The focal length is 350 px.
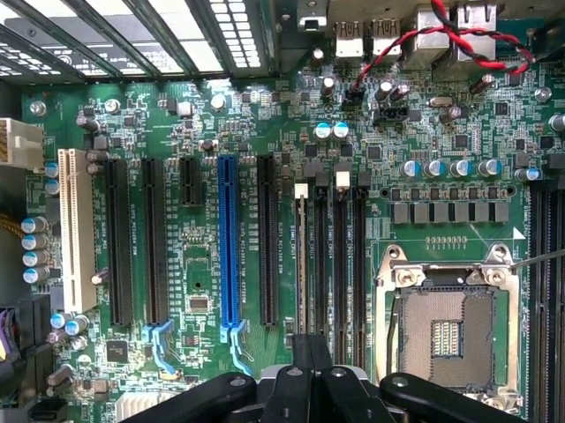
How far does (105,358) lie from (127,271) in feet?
0.173

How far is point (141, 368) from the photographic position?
19.5cm

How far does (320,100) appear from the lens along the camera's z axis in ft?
0.608

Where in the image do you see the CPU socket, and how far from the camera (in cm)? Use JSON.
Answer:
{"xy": [447, 335], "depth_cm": 18.7}

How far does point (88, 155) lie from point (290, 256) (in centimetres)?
11.8

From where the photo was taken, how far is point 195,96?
0.188 m

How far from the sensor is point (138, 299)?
0.631 feet

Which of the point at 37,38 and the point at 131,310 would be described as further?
the point at 131,310

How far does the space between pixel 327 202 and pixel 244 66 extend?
81mm

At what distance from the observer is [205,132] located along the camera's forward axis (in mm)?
188

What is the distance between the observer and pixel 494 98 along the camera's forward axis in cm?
18.2

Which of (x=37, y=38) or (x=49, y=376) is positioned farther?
(x=49, y=376)

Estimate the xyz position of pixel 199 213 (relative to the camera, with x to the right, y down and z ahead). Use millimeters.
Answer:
(-45, -1, 190)

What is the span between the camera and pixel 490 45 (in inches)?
5.98

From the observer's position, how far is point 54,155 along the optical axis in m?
0.191

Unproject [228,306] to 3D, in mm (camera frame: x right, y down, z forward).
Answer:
(-28, 48, 183)

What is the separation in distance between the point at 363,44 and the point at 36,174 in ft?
0.620
